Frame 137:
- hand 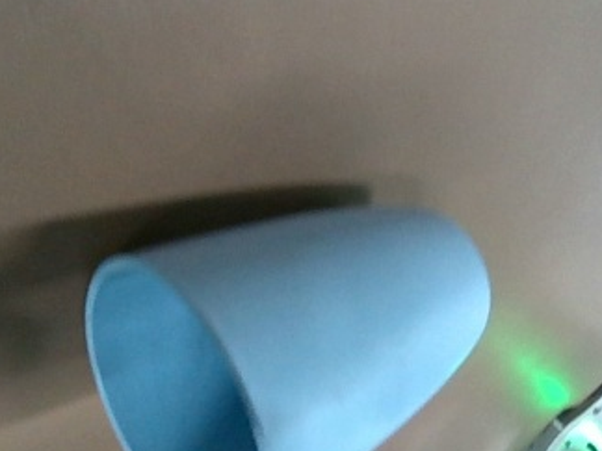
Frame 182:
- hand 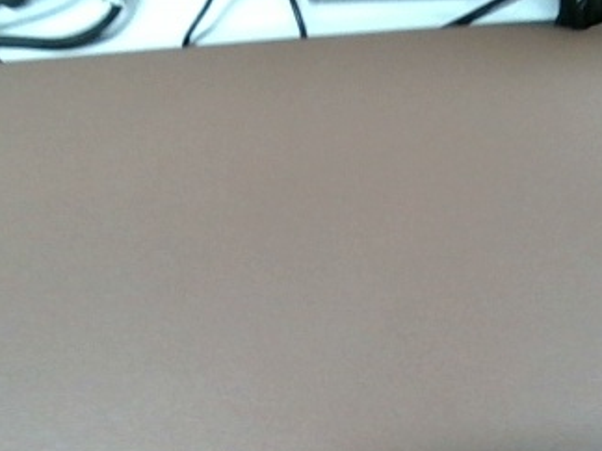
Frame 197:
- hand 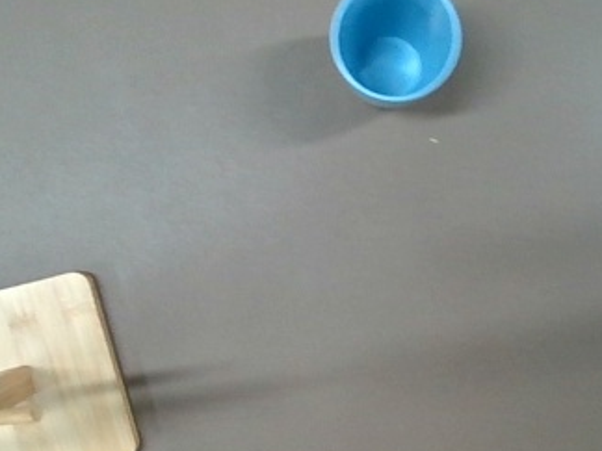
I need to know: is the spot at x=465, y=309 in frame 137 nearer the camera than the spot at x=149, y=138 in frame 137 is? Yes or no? No.
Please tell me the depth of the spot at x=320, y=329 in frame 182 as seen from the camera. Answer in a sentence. The distance from the camera to the spot at x=320, y=329 in frame 182 is 33.5 cm.
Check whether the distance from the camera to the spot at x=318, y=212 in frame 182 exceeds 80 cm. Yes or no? No.
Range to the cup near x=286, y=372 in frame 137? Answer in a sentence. The camera sees the cup near x=286, y=372 in frame 137 at a depth of 15.8 cm.
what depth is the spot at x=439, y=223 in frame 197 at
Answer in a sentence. The spot at x=439, y=223 in frame 197 appears at a camera distance of 56.2 cm.
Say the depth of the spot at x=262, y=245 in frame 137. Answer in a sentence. The spot at x=262, y=245 in frame 137 is at a depth of 17.7 cm.
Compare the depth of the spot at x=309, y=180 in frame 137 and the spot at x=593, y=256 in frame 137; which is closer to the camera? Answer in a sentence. Of the spot at x=309, y=180 in frame 137 and the spot at x=593, y=256 in frame 137, the one in front from the camera's view is the spot at x=309, y=180 in frame 137.
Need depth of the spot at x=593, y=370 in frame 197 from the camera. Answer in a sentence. The spot at x=593, y=370 in frame 197 appears at a camera distance of 55.4 cm.
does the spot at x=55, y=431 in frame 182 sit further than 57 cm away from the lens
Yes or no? No.
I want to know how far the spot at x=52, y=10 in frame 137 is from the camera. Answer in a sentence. The spot at x=52, y=10 in frame 137 appears at a camera distance of 13.5 cm.
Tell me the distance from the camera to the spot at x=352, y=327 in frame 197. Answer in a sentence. As far as I can tell, the spot at x=352, y=327 in frame 197 is 56.8 cm from the camera.
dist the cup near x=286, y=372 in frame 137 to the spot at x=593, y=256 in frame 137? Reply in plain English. Straight-line distance, the cup near x=286, y=372 in frame 137 to the spot at x=593, y=256 in frame 137: 33.3 cm.
